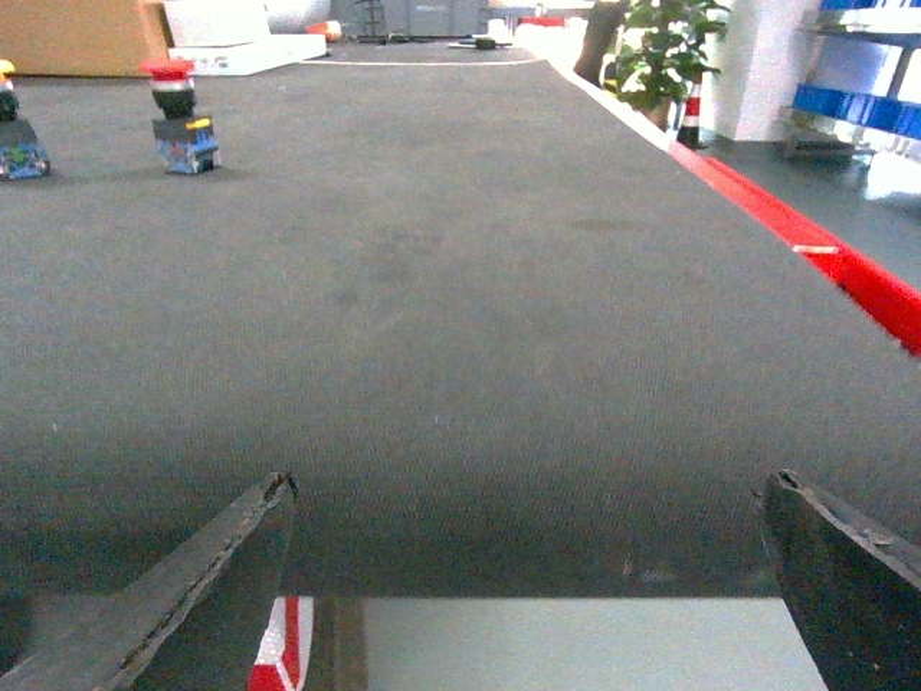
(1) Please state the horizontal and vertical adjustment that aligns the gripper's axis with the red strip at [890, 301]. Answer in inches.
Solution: 8 in to the right / 2 in down
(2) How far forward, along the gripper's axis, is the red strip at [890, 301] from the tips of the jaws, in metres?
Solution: 0.20 m
